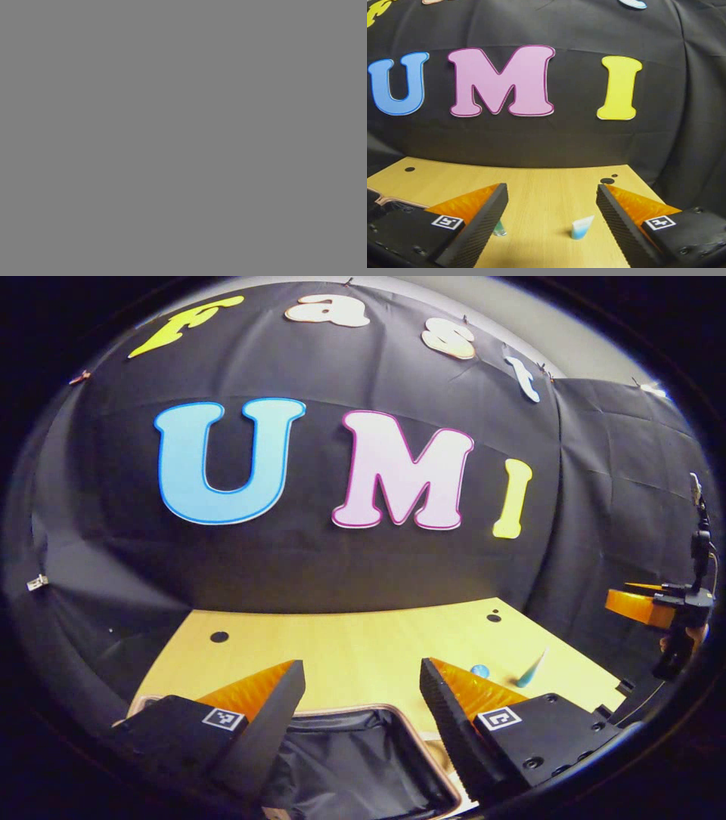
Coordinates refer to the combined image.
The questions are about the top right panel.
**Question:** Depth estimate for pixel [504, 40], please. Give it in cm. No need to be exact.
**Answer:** 49 cm

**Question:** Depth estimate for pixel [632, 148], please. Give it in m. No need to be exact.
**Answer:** 0.68 m

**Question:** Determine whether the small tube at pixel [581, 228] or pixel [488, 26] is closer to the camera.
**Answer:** the small tube at pixel [581, 228]

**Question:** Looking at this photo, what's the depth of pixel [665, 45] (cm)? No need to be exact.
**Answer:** 50 cm

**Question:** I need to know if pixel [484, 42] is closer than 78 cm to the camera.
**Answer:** yes

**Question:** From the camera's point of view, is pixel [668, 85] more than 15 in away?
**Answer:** yes

